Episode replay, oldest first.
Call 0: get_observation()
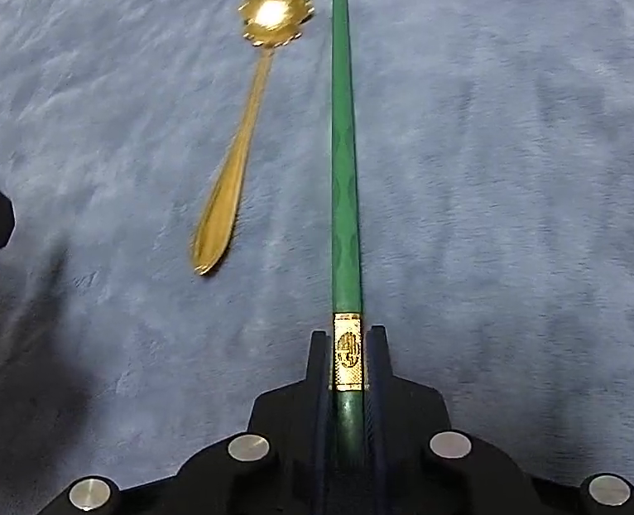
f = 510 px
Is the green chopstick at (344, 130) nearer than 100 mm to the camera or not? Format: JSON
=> {"result": false}
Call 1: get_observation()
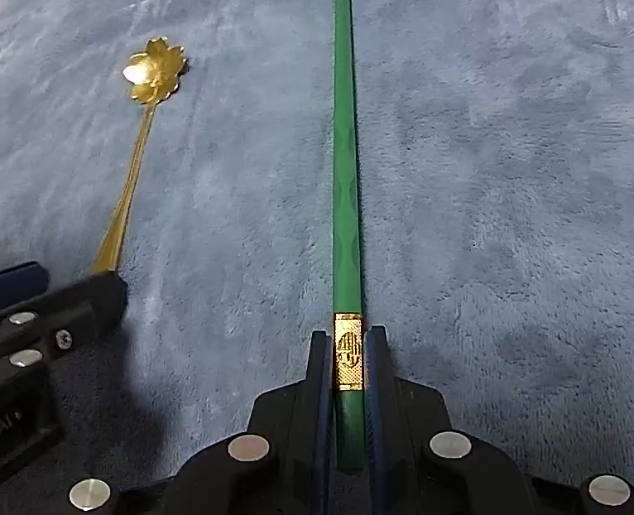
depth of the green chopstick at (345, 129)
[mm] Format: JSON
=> {"result_mm": 158}
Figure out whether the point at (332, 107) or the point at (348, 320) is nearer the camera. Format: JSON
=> {"result": "point at (348, 320)"}
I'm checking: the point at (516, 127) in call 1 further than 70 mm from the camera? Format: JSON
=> {"result": true}
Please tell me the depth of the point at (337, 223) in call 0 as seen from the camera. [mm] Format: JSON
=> {"result_mm": 147}
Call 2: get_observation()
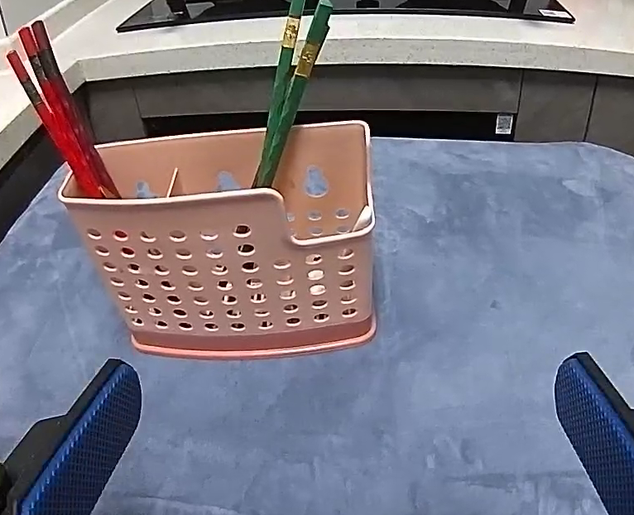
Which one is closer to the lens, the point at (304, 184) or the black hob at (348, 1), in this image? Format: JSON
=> {"result": "point at (304, 184)"}
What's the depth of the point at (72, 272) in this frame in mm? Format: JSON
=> {"result_mm": 439}
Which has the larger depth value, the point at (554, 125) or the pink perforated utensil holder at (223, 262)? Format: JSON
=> {"result": "point at (554, 125)"}
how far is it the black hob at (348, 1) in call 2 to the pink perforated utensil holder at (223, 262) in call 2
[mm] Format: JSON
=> {"result_mm": 623}
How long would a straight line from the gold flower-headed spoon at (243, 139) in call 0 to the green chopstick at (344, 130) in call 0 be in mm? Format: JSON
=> {"result_mm": 36}
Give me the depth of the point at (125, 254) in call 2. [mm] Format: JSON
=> {"result_mm": 299}
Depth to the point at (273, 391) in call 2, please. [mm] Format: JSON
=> {"result_mm": 343}
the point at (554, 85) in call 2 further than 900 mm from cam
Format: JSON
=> {"result": false}
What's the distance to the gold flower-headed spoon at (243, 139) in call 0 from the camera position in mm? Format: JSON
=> {"result_mm": 170}
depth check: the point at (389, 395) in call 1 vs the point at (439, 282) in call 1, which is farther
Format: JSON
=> {"result": "point at (439, 282) in call 1"}
